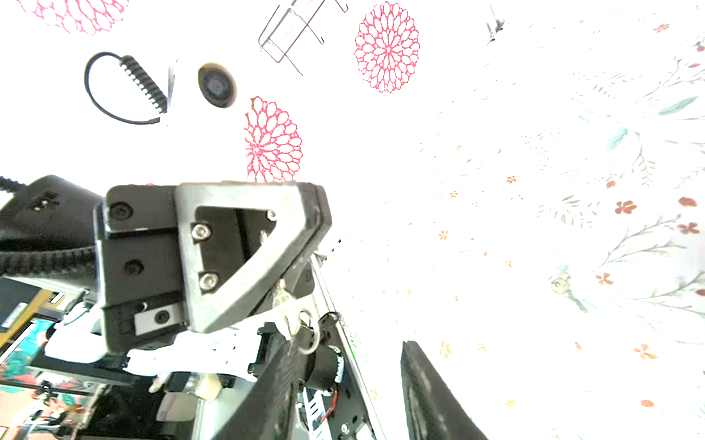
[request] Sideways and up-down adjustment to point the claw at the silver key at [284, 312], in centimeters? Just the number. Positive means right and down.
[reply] (-2.6, -0.9)
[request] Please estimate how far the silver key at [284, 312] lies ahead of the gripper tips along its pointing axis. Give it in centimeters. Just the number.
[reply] 1.2
